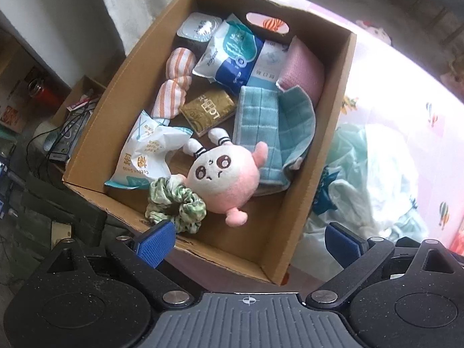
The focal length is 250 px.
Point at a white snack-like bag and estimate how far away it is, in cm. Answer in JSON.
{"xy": [141, 163], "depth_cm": 32.6}
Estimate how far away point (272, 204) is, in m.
0.363
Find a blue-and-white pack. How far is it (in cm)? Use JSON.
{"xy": [227, 62], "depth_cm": 35.2}
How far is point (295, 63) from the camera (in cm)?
35.2
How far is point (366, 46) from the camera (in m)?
0.444
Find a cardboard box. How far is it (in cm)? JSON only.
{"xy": [257, 250], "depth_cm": 34.6}
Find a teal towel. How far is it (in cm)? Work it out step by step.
Position in the image: (277, 118)
Opposite edges: (273, 90), (274, 192)
Span in the image = sqrt((274 - 273)^2 + (192 - 90)^2) = 102 px
Real span: about 15.2 cm
Distance from the camera = focal length * real span / span in the image = 250 * 15.2 / 102 = 37.3 cm
